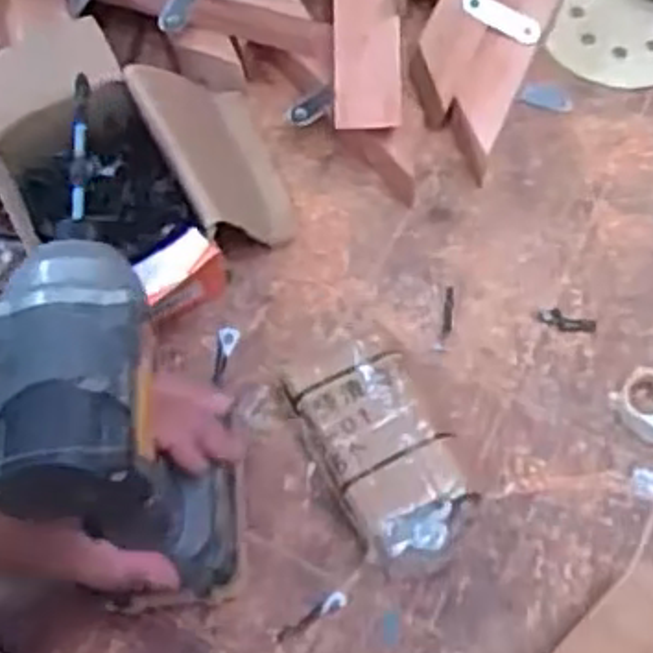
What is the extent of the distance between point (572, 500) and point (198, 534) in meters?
0.215

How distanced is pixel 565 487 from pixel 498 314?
4.50 inches

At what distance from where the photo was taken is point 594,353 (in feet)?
2.063

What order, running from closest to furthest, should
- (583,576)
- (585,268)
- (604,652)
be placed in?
(604,652) → (583,576) → (585,268)

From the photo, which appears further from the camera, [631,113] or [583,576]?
[631,113]

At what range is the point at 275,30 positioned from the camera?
667mm

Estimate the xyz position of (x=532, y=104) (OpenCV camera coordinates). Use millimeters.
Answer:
(140, -151, 700)

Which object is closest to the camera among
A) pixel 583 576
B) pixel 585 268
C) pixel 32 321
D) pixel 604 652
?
pixel 32 321

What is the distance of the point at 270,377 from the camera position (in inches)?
25.19

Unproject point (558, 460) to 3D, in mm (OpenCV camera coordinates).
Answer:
(136, 78, 608)

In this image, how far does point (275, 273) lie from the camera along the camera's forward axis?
66.8 cm

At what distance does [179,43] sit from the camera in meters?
0.692

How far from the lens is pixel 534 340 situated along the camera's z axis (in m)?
0.634

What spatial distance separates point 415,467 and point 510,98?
0.829 ft

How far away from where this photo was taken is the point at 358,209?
68.0 cm

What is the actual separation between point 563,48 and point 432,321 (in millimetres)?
231

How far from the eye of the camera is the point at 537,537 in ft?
1.927

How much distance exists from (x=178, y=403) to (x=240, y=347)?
118 mm

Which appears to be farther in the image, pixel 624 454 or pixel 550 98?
pixel 550 98

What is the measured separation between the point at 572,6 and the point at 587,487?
34.7 cm

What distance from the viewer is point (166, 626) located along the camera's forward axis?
58.4 centimetres

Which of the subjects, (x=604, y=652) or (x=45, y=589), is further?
(x=45, y=589)

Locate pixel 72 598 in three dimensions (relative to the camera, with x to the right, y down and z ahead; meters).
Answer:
(-0.136, 0.147, 0.590)
